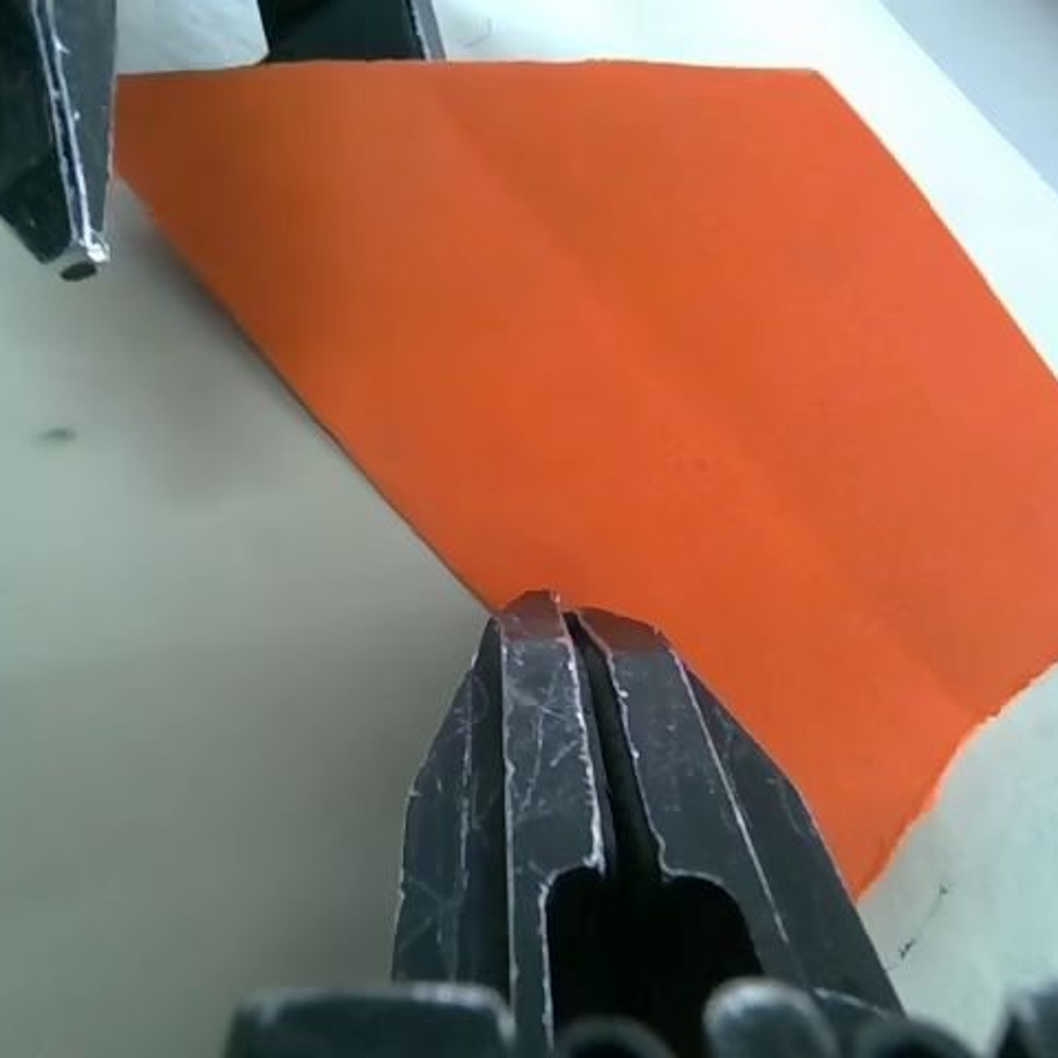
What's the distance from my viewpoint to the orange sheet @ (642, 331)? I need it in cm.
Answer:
Roughly 12.8 cm from the viewpoint.
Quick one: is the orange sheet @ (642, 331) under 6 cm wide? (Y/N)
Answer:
N
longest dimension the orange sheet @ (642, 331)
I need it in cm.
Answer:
close to 12.5 cm
